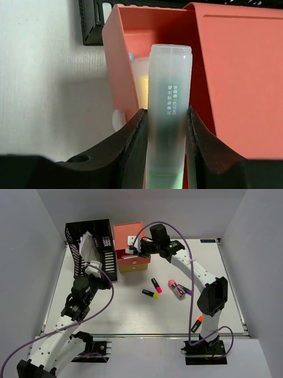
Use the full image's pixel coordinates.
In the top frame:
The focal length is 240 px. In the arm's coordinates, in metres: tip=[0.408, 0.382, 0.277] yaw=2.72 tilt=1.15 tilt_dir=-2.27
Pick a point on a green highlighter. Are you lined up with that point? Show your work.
Green highlighter: at (168, 85)
Spot straight below the gripper: (167, 115)
Gap right in the picture ≈ -0.011 m
Gap up in the picture ≈ 0.014 m
Picture right, in the arm's axes = (cos(yaw), sin(yaw)) = (cos(2.72), sin(2.72)) = (-0.912, 0.409)
Picture up, in the arm's axes = (-sin(yaw), cos(yaw)) = (-0.409, -0.912)
Move = gap right · picture right + gap up · picture up = -0.011 · (-0.912, 0.409) + 0.014 · (-0.409, -0.912) = (0.004, -0.017) m
Target = tip + move = (0.408, 0.382) + (0.004, -0.017) = (0.412, 0.365) m
Distance to move = √(0.004² + (-0.017)²) = 0.017 m
Lined up (within 0.02 m)? 0.017 < 0.02, so yes
